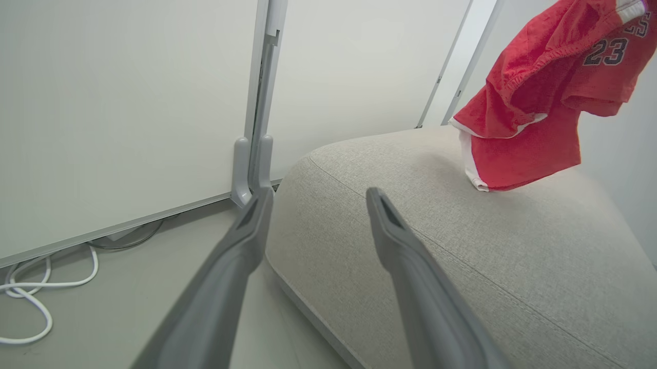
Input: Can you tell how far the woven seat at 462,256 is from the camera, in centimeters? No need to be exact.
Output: 27 centimeters.
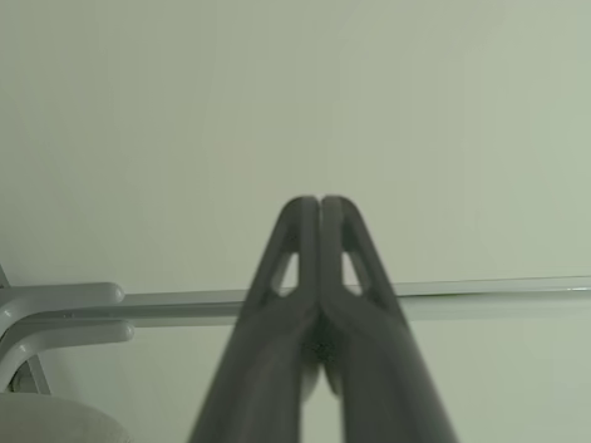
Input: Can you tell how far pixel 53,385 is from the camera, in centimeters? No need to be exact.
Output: 106 centimeters.
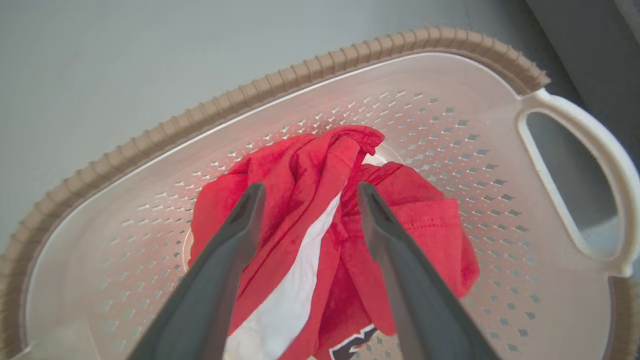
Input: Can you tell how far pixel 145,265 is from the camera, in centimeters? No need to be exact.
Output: 17 centimeters.
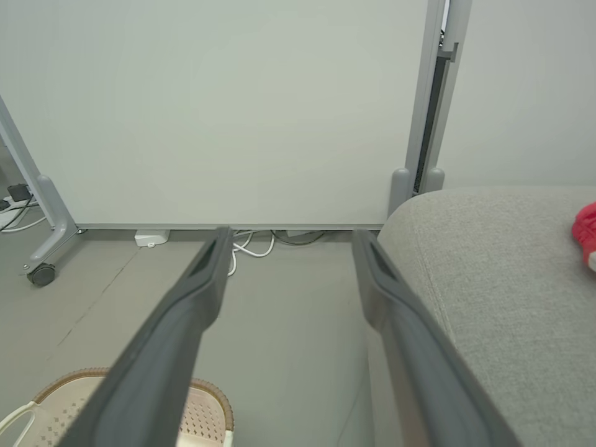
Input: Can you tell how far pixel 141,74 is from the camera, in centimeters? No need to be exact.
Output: 63 centimeters.
